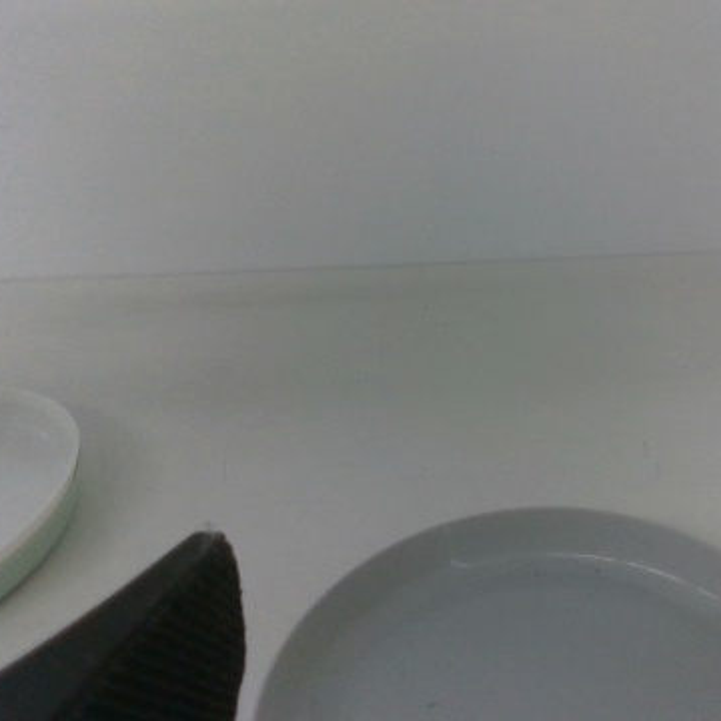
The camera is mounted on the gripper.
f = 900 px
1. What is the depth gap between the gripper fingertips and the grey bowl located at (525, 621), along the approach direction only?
18.6 centimeters
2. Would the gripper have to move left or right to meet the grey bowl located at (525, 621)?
Right
